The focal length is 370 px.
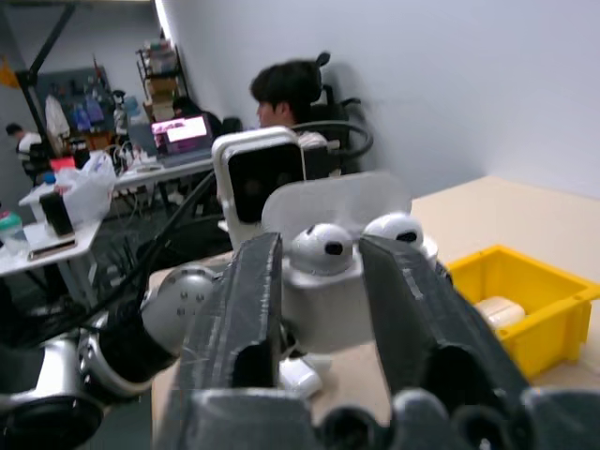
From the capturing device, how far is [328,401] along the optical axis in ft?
1.124

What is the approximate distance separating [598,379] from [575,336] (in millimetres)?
43

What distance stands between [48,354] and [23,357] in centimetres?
1.5

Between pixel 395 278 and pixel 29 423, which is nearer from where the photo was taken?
pixel 395 278

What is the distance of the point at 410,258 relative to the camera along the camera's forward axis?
0.079 meters

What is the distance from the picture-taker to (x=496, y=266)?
0.405m

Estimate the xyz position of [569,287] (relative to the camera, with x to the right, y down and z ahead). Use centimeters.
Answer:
(25.7, 5.9, 34.2)

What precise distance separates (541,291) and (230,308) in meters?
0.403

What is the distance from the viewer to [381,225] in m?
0.118

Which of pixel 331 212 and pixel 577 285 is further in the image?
pixel 577 285

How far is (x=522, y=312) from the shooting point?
38.4 centimetres

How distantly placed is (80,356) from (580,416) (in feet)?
0.995

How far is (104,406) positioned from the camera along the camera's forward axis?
27.0 cm

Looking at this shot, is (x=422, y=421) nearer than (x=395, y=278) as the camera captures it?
Yes

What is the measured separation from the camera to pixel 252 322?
2.43 inches

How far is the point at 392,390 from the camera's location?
73 mm

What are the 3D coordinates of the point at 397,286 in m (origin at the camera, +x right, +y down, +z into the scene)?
(0.021, 0.012, 0.075)

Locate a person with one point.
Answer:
(281, 90)
